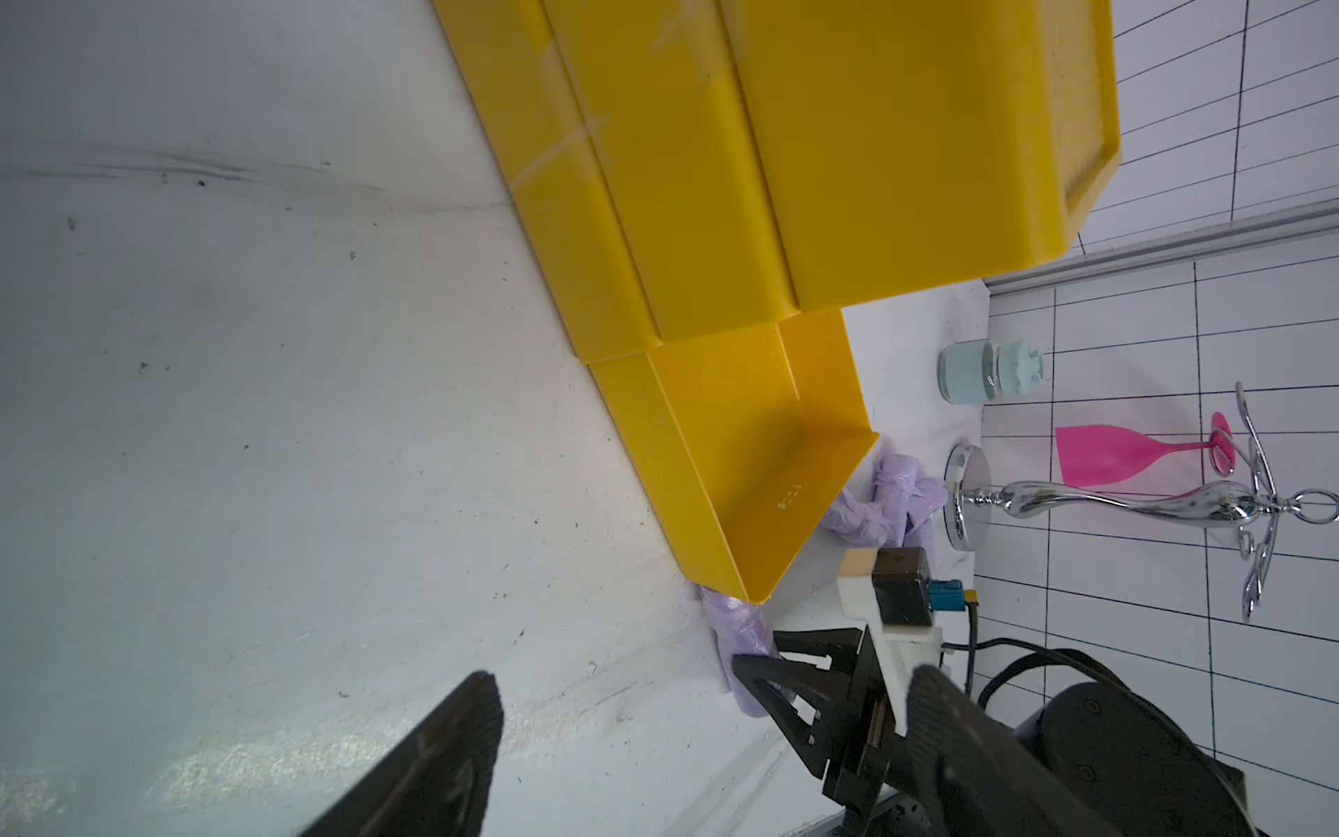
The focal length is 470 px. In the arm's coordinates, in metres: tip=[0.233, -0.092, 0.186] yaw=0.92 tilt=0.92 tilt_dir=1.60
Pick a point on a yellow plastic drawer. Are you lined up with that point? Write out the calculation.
Yellow plastic drawer: pixel (741, 420)
Going straight down, the gripper lands at: (422, 554)
Gap right in the picture: about 0.221 m
Gap up in the picture: about 0.064 m
Picture right, in the arm's axes = (cos(yaw), sin(yaw)) = (cos(0.92), sin(0.92)) = (0.606, 0.796)
Picture up, in the arm's axes = (-sin(yaw), cos(yaw)) = (-0.796, 0.606)
Move = gap right * picture right + gap up * picture up = 0.221 * (0.606, 0.796) + 0.064 * (-0.796, 0.606) = (0.083, 0.215) m
Target = tip + move = (0.233, -0.092) + (0.083, 0.215) = (0.316, 0.123) m
Length of the move = sqrt(0.083^2 + 0.215^2) = 0.230 m
Lined up (within 0.02 m)? 0.230 >= 0.02, so no
